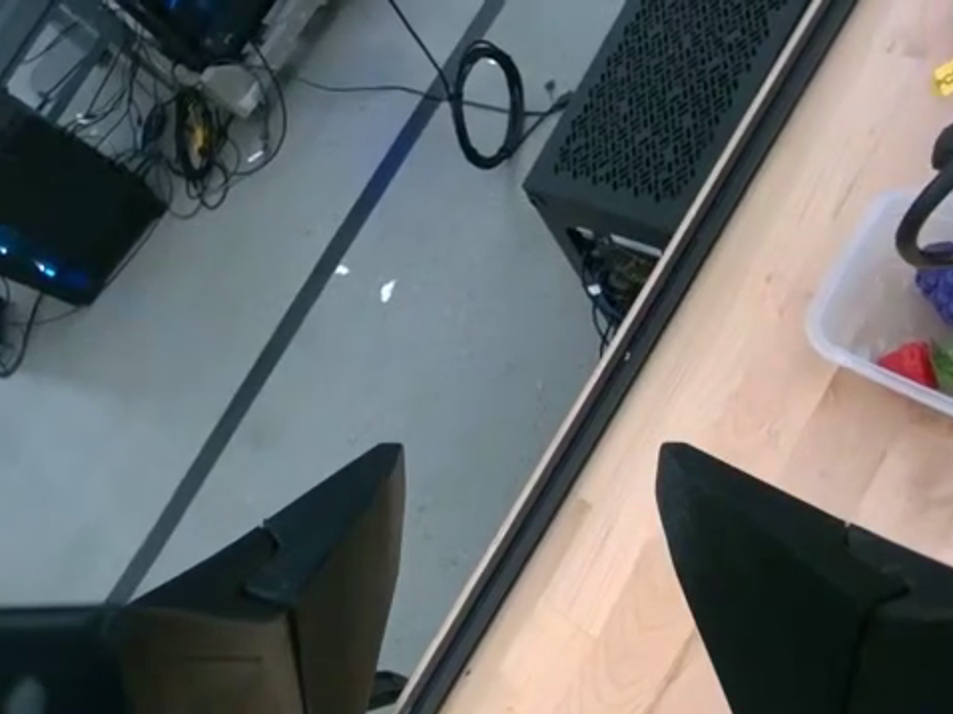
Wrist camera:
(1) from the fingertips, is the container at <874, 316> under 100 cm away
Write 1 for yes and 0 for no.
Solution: 1
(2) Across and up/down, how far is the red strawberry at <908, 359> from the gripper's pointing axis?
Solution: 24.4 cm right, 7.1 cm down
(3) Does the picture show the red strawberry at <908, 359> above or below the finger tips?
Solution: above
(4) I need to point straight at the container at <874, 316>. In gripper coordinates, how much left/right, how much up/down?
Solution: 24.9 cm right, 5.8 cm down
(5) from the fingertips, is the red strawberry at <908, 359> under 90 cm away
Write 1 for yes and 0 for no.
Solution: 1
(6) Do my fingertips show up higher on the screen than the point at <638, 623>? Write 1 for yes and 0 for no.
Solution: 1
